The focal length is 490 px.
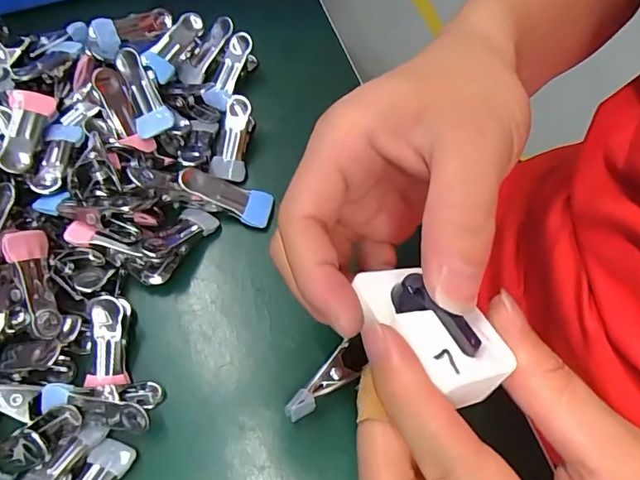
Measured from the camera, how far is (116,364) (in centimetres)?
24.3

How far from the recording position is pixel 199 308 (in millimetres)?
269

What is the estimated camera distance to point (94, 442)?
0.232 meters

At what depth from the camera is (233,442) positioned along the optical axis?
241 millimetres

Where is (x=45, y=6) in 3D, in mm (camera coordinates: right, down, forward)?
(-199, -169, 355)

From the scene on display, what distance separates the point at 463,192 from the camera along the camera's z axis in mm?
156

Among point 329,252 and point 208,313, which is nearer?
point 329,252

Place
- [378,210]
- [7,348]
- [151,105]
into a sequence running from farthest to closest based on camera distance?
[151,105] > [7,348] > [378,210]

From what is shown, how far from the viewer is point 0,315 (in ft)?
0.787

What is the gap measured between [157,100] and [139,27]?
0.076 metres

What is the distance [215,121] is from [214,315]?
0.422 feet

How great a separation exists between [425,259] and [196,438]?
158 millimetres

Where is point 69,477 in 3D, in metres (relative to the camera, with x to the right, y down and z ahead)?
(-0.114, 0.108, 0.223)

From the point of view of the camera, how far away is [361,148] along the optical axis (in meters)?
0.175

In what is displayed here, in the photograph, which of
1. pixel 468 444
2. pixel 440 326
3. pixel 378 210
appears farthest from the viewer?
pixel 378 210

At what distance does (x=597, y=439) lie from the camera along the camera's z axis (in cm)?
14.4

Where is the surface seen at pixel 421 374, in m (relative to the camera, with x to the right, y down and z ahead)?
(0.028, 0.038, 0.137)

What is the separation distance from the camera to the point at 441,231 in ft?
0.510

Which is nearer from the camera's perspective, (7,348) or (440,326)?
(440,326)

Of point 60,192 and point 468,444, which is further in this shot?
point 60,192

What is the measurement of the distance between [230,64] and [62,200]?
140mm

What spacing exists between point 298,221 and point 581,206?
23.6cm

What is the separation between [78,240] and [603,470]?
24.1cm
